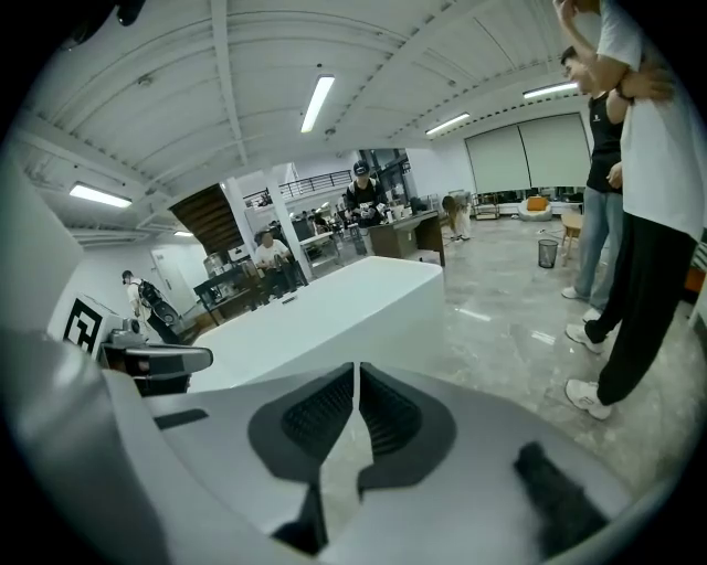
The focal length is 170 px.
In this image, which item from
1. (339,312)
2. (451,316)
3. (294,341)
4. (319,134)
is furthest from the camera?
(319,134)

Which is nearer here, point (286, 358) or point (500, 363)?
point (286, 358)

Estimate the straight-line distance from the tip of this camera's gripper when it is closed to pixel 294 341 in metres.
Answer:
0.566

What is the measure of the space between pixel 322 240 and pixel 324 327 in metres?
3.257

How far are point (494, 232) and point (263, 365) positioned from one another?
422.7 cm

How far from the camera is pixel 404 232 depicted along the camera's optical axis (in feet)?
6.118

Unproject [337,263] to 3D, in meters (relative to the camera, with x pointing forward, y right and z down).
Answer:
(3.979, -0.450, -0.447)

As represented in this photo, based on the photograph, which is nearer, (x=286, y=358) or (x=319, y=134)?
(x=286, y=358)

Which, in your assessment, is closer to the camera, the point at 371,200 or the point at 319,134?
the point at 371,200

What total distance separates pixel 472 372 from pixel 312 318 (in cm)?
93.1

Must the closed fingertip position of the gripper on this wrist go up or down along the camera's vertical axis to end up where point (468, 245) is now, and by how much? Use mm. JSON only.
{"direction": "up", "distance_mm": 698}

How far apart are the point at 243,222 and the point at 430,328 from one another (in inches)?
173.81

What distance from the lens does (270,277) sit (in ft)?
9.646

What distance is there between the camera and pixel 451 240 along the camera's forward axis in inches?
123.94

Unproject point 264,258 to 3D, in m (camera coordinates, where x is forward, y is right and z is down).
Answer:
(2.853, -1.698, -0.427)

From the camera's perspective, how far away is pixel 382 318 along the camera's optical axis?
0.630 metres

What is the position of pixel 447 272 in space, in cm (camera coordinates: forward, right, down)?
(197.0, 117.0, -12.4)

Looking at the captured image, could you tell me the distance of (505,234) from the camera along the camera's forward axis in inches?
100.63

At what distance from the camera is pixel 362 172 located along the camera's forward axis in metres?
1.592

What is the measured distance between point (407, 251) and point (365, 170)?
1038 mm

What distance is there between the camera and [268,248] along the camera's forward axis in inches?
112.00

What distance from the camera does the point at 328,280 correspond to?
1163 millimetres

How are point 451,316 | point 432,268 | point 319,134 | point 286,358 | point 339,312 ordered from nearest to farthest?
point 286,358 → point 339,312 → point 432,268 → point 451,316 → point 319,134

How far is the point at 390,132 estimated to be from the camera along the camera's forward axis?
361.8cm

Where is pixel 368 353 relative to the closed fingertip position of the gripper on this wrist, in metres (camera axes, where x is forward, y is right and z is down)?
(0.533, 0.056, 0.237)

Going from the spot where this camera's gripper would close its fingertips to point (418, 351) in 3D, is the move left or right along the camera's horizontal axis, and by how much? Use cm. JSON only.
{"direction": "right", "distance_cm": 32.6}

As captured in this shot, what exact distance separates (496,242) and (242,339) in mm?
3547
